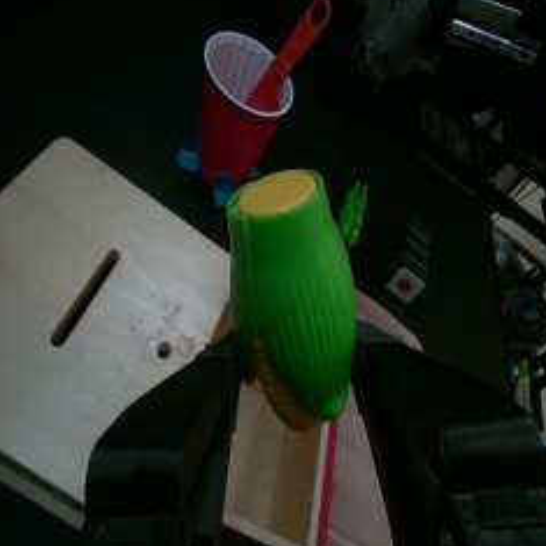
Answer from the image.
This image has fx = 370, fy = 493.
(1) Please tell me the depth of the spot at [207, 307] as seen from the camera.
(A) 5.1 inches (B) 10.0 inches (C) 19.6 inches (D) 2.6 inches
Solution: (B) 10.0 inches
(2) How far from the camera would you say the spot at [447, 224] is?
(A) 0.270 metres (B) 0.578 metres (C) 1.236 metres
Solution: (B) 0.578 metres
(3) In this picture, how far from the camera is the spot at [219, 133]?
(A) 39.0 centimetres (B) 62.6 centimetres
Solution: (A) 39.0 centimetres
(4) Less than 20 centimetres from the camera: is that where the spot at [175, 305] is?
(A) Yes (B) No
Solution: (B) No
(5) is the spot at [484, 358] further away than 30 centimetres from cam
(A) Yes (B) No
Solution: (A) Yes
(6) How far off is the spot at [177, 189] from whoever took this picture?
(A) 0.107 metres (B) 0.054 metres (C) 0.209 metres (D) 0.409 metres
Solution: (D) 0.409 metres
